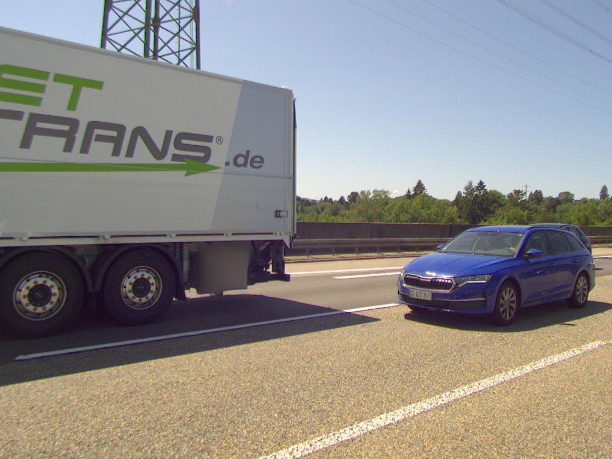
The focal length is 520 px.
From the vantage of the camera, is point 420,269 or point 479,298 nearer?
point 479,298

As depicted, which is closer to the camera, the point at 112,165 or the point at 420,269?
the point at 112,165

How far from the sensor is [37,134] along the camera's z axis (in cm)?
636

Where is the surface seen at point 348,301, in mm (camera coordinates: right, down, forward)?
(800, 1284, 9585)

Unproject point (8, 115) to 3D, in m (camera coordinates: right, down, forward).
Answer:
(-3.51, -1.30, 6.15)

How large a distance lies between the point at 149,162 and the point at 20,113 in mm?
1671

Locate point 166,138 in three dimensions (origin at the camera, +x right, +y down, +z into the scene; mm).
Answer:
(-1997, -1250, 7431)

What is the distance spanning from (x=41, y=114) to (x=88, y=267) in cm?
209

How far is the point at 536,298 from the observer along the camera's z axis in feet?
26.7

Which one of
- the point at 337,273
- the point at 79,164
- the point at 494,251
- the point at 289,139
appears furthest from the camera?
the point at 337,273

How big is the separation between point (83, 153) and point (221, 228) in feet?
7.35

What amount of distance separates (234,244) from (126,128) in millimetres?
2717

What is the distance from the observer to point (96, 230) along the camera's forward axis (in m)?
6.95

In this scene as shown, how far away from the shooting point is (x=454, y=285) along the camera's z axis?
7.40m

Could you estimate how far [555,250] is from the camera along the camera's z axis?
874 cm

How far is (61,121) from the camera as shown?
6.54 m

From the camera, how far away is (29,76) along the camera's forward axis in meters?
6.33

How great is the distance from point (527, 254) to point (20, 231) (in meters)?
7.13

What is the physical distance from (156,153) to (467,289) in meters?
4.80

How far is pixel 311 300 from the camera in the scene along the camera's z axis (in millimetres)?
9772

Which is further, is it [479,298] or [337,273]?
[337,273]

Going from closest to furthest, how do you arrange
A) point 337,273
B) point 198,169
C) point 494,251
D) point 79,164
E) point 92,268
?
point 79,164
point 92,268
point 198,169
point 494,251
point 337,273

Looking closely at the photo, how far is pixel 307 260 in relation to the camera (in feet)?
61.1
